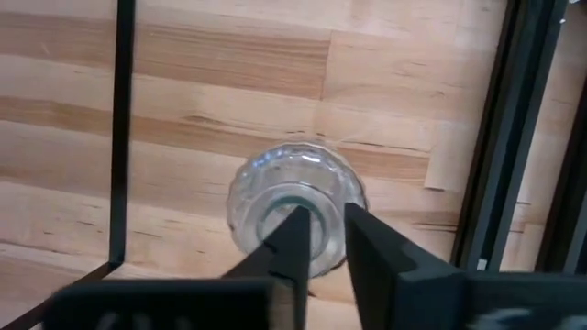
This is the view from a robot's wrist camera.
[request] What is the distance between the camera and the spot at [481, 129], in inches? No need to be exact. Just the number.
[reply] 7
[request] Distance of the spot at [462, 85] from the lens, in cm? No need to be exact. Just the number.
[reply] 18
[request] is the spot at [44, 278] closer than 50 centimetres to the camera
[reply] Yes.
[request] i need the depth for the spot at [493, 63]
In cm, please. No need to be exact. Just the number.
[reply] 18
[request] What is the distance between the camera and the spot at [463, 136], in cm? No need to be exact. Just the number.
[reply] 19
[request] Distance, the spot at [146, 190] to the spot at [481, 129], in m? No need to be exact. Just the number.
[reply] 0.22
